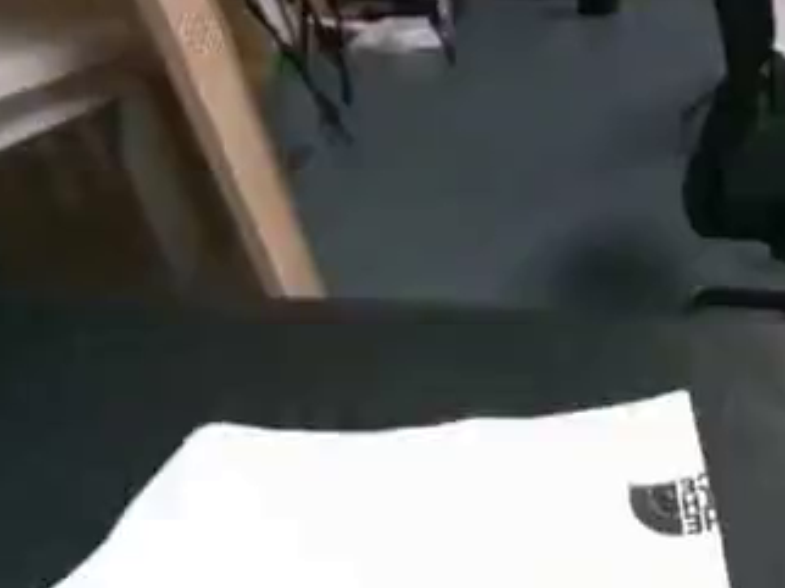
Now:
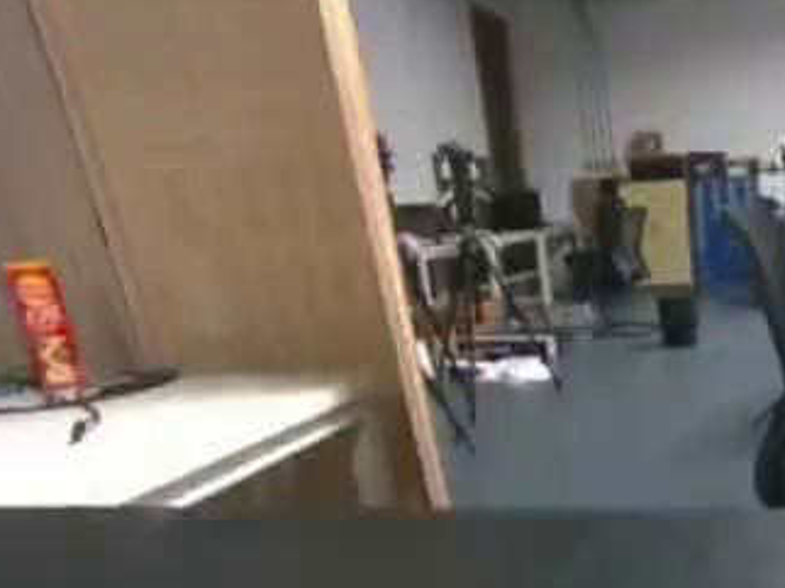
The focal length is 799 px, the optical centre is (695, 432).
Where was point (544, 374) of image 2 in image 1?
[435, 41]
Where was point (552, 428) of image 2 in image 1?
[442, 113]
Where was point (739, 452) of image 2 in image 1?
[667, 154]
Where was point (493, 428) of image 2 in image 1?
[371, 110]
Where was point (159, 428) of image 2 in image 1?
out of view
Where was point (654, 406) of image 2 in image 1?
[567, 88]
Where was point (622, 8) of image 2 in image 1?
out of view
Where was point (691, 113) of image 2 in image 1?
out of view
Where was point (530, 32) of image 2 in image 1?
out of view
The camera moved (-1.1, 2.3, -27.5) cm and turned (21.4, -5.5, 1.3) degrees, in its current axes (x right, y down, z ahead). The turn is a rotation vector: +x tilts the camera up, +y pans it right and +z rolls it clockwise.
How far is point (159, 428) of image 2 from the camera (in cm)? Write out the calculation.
Match in image 1: out of view, so can't triangulate
Depth ≈ 105.9 cm
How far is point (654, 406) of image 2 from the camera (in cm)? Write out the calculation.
Match in image 1: (567, 88)
Lens distortion: small
Without the rotation = (567, 88) rotated by (-21.4, 5.5, -1.3) degrees = (649, 409)
Shift in x = 649 - 654 = -5 px, too small to triangulate
Depth ≈ 413.0 cm
